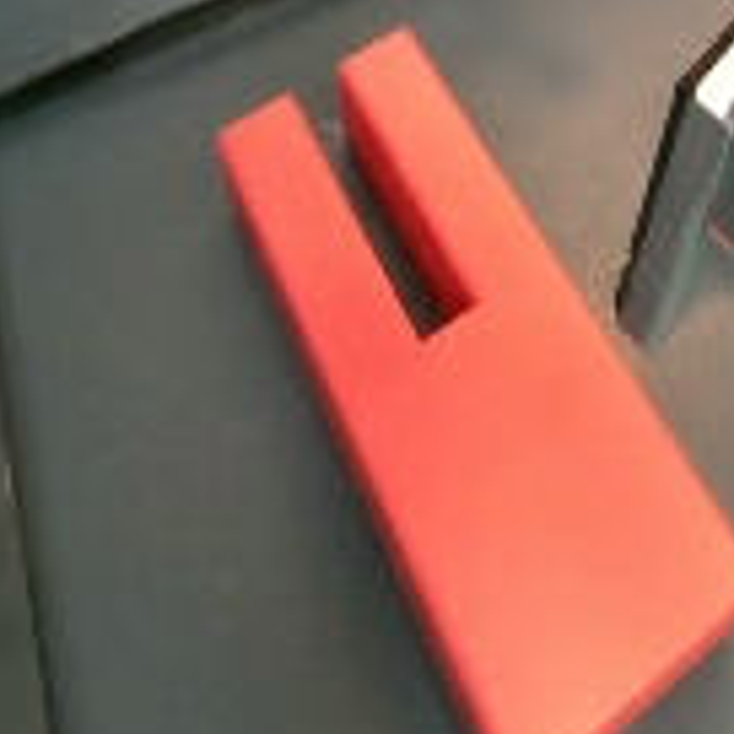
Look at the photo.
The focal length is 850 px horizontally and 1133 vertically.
Comparing the surface at (574,159) and the surface at (121,644), the smaller distance from the camera belongs to the surface at (121,644).
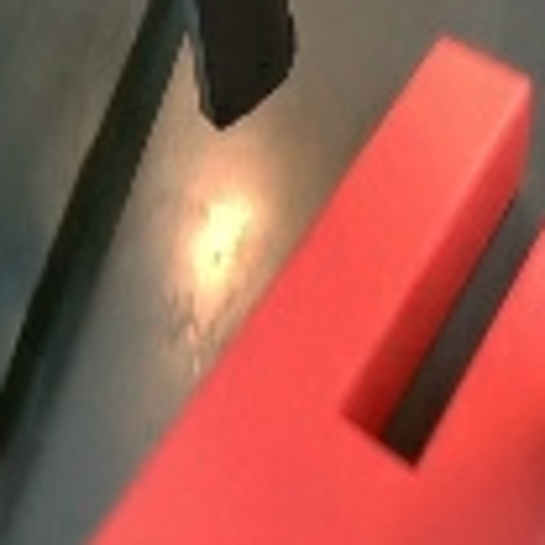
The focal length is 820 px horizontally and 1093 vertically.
Comparing the surface at (180,44) and the surface at (479,537), the smaller distance from the camera belongs to the surface at (479,537).
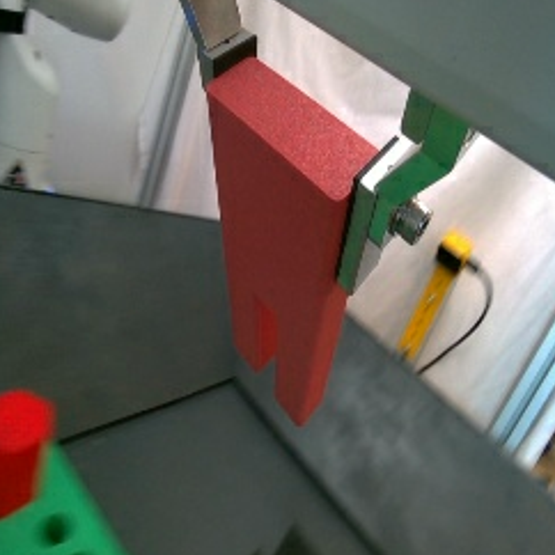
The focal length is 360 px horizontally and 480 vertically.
Comparing the surface at (113,496) and the surface at (372,459), the smaller distance from the camera belongs to the surface at (113,496).
